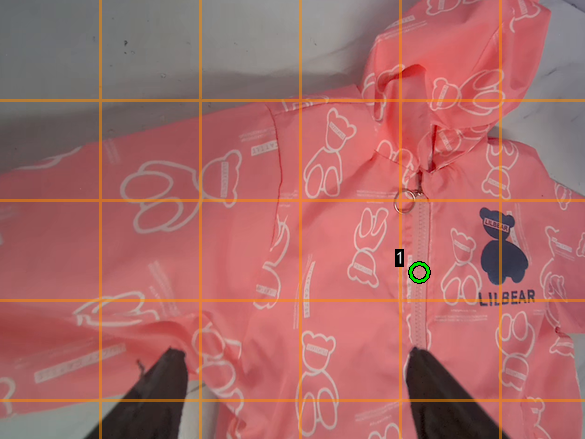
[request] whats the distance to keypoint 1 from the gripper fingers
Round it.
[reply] 23 centimeters, roughly.
